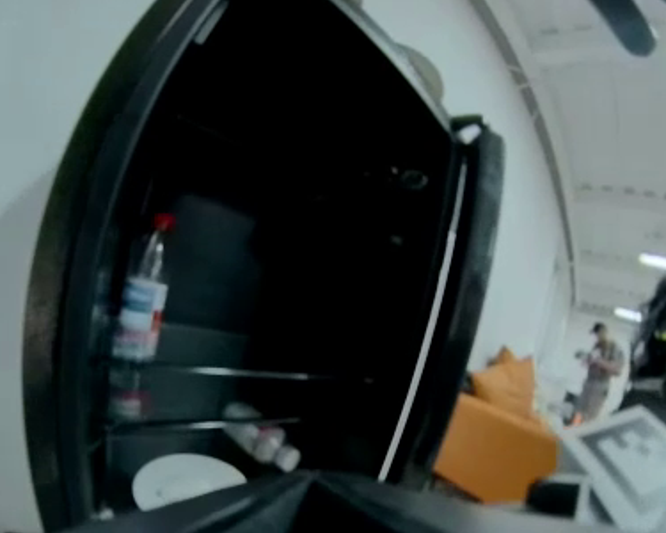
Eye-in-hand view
- point [238, 398] depth value: 453 mm.
- lens-to-point [222, 244] distance: 457 mm.
- extra depth of point [519, 375] over point [253, 453]: 833 mm.
- d(point [222, 244], point [238, 398]): 296 mm.
- estimated depth of point [210, 246]: 441 mm.
- nearer of point [412, 388] and point [526, 297]: Point [412, 388].
- range point [210, 246] to point [412, 388]: 387 mm.
